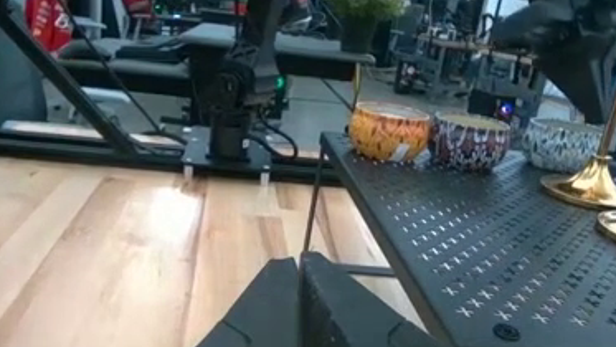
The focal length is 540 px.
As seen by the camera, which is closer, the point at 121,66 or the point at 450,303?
the point at 450,303

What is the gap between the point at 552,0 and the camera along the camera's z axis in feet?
1.674

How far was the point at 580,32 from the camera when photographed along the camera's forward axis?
49.1 cm

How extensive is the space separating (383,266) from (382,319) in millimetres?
491

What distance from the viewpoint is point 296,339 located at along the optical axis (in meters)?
0.069

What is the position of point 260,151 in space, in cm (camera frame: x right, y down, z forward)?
(-7.3, -3.3, 79.5)

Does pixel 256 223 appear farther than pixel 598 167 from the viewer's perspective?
Yes

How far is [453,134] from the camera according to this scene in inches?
17.27

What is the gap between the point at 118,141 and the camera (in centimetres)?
74.1

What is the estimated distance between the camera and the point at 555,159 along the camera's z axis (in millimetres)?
458

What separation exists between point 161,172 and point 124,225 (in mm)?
187

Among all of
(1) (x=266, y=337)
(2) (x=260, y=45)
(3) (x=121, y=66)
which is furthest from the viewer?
(3) (x=121, y=66)

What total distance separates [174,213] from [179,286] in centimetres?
16.1

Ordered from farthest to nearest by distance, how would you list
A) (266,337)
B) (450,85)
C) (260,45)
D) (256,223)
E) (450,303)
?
1. (450,85)
2. (260,45)
3. (256,223)
4. (450,303)
5. (266,337)

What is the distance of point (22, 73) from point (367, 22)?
0.793 meters

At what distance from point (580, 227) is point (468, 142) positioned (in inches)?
4.60

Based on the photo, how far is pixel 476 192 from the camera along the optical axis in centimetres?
38.3

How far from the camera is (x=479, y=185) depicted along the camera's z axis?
403 mm

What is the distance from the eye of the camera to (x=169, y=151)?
77.0cm

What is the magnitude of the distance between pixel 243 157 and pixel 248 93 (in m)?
0.103

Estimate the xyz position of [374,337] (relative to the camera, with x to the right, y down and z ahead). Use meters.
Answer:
(0.008, 0.021, 0.071)

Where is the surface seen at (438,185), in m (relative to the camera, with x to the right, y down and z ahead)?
(0.091, 0.009, 0.388)

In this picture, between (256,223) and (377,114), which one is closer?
(377,114)
